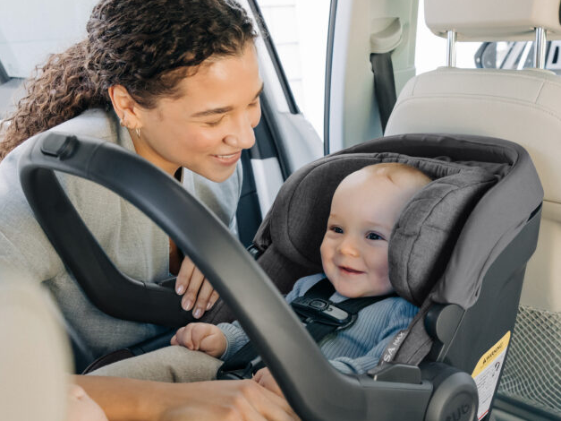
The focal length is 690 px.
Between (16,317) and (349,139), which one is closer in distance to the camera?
(16,317)

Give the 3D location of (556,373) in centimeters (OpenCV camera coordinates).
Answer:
(64, 38, 155)

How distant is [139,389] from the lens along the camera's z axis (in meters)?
1.01

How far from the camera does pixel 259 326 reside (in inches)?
25.8

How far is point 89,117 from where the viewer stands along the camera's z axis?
55.6 inches

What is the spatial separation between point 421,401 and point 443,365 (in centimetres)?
11

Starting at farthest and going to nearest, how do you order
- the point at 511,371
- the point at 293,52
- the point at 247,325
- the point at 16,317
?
the point at 293,52 → the point at 511,371 → the point at 247,325 → the point at 16,317

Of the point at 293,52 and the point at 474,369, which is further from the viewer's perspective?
the point at 293,52

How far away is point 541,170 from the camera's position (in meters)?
1.32

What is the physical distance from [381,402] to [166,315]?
70 cm

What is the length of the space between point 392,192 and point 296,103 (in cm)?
118

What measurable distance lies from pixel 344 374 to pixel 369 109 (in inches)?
70.9

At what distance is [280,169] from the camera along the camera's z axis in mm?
2505

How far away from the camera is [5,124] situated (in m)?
1.59

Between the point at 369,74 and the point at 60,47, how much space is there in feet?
3.64

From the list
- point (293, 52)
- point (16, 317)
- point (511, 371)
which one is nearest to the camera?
point (16, 317)

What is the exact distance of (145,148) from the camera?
1.42 m

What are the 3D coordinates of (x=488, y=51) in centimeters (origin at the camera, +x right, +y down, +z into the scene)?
(91, -69, 297)

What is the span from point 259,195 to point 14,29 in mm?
1729

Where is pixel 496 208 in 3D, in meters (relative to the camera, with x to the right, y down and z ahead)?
(0.34, 0.00, 1.08)

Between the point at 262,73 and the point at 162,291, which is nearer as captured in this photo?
the point at 162,291

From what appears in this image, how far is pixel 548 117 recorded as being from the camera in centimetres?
129

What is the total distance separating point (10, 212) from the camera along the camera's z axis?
1.21 m
